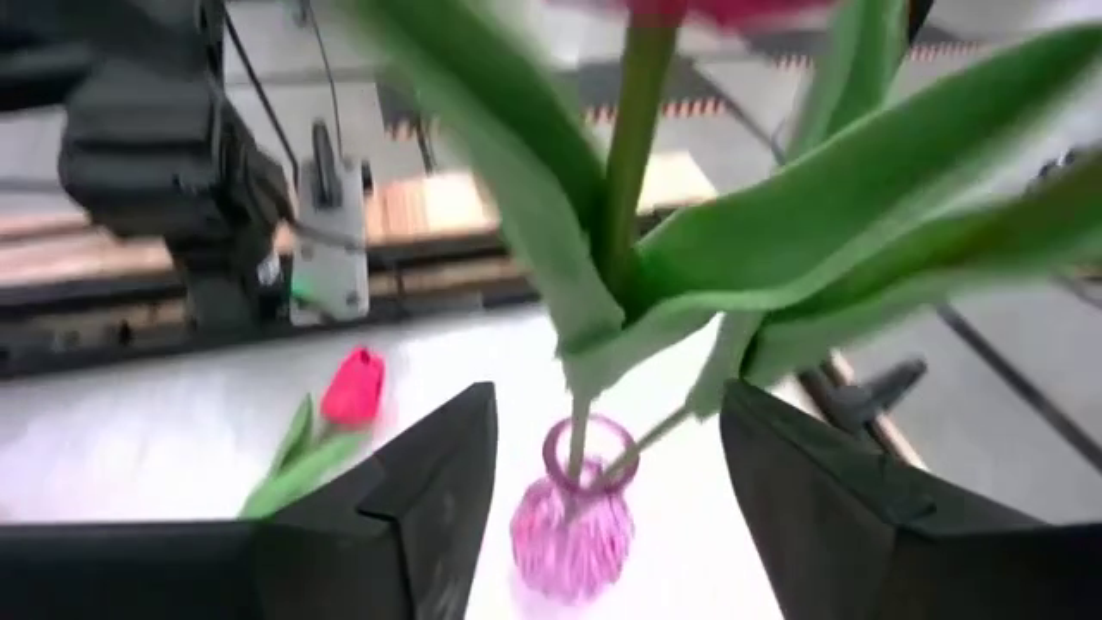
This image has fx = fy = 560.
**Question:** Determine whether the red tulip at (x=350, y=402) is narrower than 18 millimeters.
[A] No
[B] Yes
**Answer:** [A] No

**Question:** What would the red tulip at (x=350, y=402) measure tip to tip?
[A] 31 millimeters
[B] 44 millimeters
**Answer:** [B] 44 millimeters

